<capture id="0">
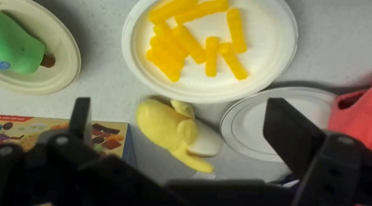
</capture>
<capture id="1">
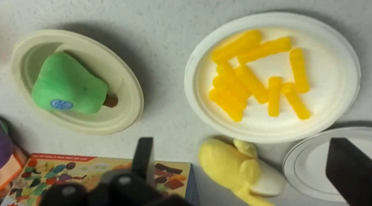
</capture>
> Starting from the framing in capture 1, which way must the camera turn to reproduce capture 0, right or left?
Right
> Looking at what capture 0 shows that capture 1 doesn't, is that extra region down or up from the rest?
Down
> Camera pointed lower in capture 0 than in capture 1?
Yes
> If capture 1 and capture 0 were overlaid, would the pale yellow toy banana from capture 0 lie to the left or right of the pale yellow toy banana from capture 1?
Left
